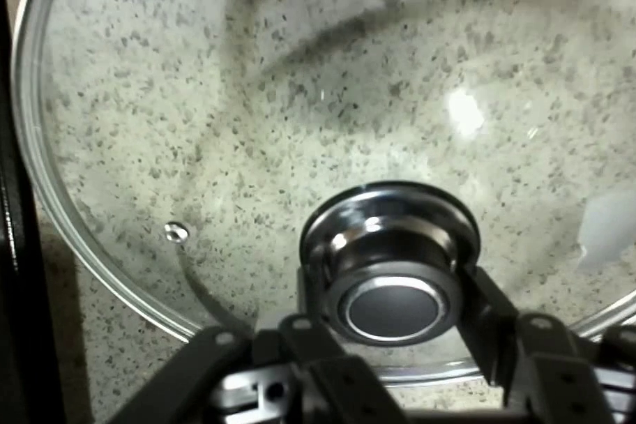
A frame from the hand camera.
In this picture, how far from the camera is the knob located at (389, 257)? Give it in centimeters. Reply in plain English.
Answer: The camera is separated from the knob located at (389, 257) by 15.1 centimeters.
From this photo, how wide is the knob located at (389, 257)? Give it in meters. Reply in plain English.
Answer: The true width of the knob located at (389, 257) is 0.054 meters.
